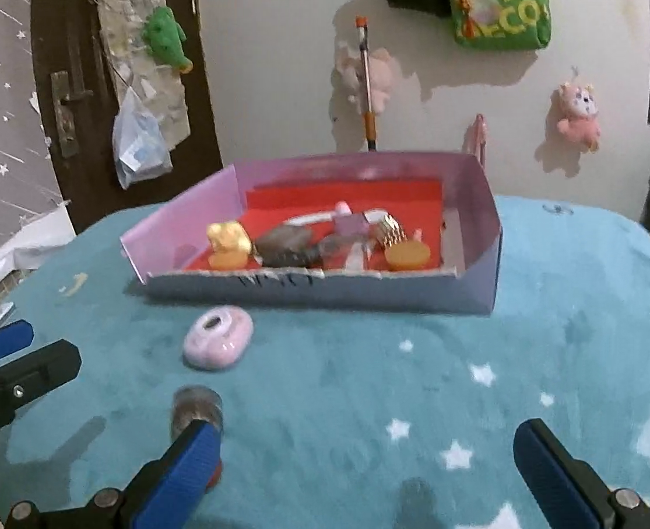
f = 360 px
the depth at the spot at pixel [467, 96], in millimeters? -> 1098
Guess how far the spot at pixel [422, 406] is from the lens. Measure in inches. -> 7.0
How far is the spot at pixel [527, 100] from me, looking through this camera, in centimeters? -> 102.5
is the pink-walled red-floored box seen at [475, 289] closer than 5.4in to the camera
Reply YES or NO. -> NO
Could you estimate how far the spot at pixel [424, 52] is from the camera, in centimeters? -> 106.3
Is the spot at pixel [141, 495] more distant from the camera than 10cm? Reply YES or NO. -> NO
